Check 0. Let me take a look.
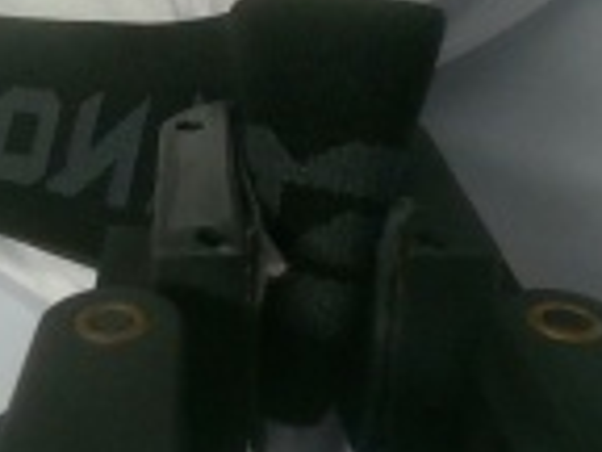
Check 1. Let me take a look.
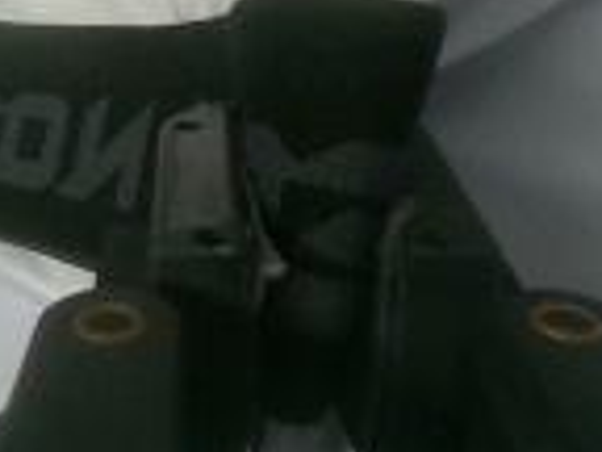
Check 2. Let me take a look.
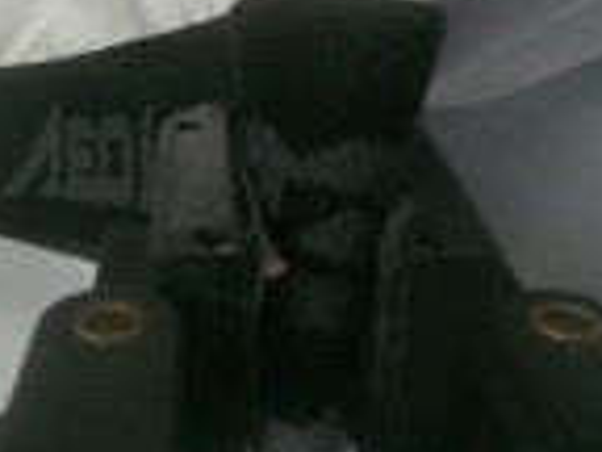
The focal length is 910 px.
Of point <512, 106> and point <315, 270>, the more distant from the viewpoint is point <512, 106>.
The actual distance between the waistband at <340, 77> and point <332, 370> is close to 0.028 meters.
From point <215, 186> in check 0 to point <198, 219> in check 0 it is 0.006 meters.
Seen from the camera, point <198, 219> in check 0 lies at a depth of 0.083 meters.
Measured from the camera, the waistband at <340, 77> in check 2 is 0.088 meters away.
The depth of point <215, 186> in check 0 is 0.088 meters.
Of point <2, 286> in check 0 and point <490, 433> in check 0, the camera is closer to point <490, 433> in check 0.
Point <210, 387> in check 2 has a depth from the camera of 0.081 meters.
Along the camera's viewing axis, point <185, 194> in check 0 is 0.087 meters out.
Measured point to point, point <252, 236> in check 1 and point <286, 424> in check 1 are 0.020 meters apart.
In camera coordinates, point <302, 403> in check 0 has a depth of 0.091 meters.
